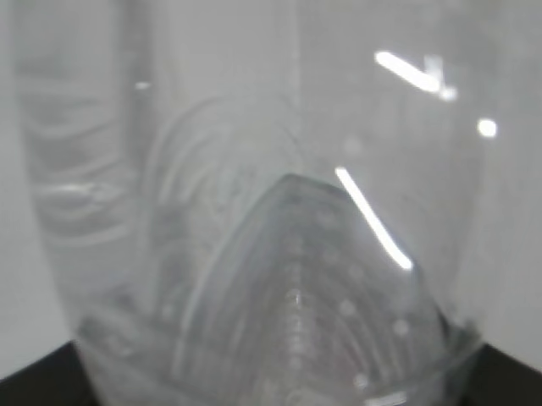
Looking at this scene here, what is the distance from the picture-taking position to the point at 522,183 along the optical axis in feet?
1.162

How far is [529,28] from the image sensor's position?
0.379m

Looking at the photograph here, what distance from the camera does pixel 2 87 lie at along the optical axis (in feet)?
0.899

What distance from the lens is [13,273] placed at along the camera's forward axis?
0.298 metres

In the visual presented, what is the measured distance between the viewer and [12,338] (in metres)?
0.303

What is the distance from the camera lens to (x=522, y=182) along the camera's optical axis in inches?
13.96

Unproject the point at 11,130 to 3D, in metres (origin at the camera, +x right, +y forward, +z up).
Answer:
(-0.179, 0.286, 0.039)

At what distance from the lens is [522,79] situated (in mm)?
370

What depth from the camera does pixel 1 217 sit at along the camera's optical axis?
0.926 ft

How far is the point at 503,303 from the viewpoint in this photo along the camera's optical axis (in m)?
0.337
